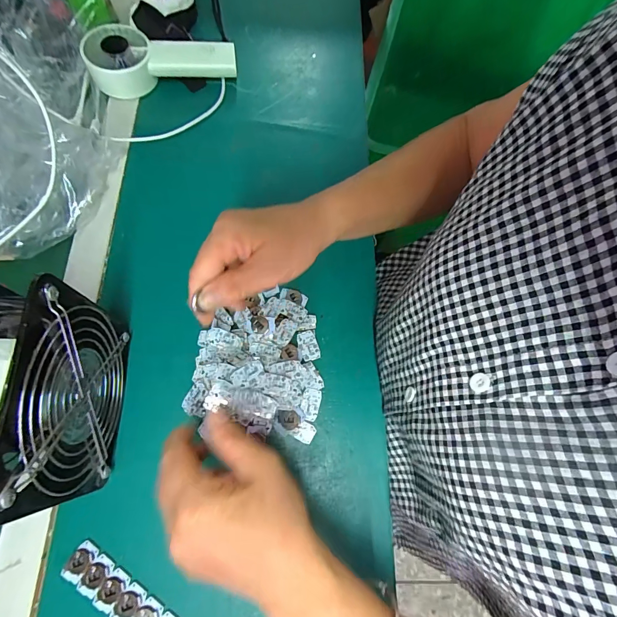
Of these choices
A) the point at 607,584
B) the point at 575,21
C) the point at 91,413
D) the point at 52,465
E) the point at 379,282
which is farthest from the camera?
the point at 575,21

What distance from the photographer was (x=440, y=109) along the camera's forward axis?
1023 mm

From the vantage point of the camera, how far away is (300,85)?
486mm

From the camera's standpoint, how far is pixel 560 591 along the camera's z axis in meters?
0.17

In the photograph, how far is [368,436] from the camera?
1.118 ft

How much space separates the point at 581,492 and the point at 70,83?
60.3cm

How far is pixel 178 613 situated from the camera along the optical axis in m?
0.29

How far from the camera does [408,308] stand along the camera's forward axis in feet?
0.93

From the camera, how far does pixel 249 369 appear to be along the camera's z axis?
31.8cm

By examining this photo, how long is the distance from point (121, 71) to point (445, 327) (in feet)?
1.53

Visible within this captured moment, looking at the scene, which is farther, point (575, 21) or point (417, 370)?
point (575, 21)

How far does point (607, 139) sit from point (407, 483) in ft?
0.97

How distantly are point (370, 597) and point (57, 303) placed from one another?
0.28 metres

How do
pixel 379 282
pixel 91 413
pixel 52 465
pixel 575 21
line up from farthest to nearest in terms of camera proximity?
1. pixel 575 21
2. pixel 379 282
3. pixel 91 413
4. pixel 52 465

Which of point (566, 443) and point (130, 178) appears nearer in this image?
point (566, 443)

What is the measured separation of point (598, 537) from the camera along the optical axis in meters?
0.16

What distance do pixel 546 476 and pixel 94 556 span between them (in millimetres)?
350

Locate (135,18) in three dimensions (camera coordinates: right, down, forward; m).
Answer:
(-0.211, -0.354, 0.429)

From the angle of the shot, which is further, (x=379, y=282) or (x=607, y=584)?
(x=379, y=282)

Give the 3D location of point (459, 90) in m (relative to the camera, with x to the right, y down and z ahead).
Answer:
(0.425, -0.612, 0.985)

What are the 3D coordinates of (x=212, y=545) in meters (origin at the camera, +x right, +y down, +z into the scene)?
(-0.053, 0.132, 0.194)

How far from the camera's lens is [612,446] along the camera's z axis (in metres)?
0.17

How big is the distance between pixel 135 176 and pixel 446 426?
1.409 ft
